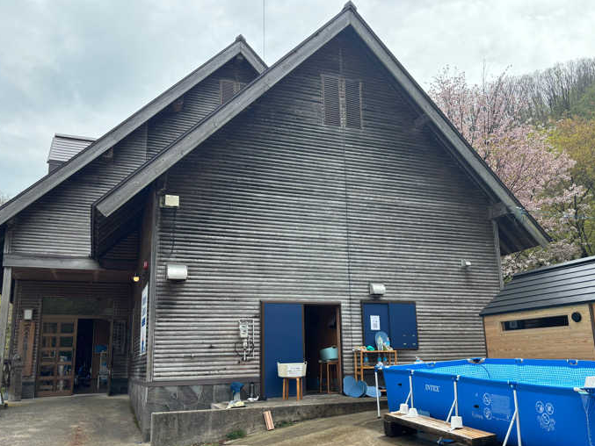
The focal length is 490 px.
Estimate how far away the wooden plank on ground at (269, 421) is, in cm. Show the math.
Edges: (266, 410), (271, 430)
Actual size ≈ 38.8 cm
Apparent size = √((271 - 266)² + (430 - 410)²) = 21 px
Distance = focal length × actual size / apparent size = 490 × 38.8 / 21 = 905.3 cm
